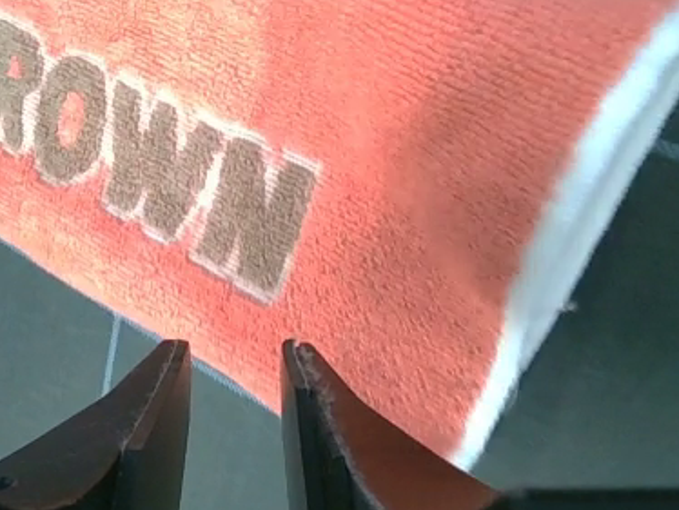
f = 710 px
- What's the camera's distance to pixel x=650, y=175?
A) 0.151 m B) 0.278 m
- A
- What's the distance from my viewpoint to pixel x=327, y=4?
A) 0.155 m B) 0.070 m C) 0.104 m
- A
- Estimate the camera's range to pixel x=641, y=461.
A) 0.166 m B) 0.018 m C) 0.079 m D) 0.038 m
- A
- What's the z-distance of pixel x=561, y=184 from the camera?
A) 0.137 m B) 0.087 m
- A
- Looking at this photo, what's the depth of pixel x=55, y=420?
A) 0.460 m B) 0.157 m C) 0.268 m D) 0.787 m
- C
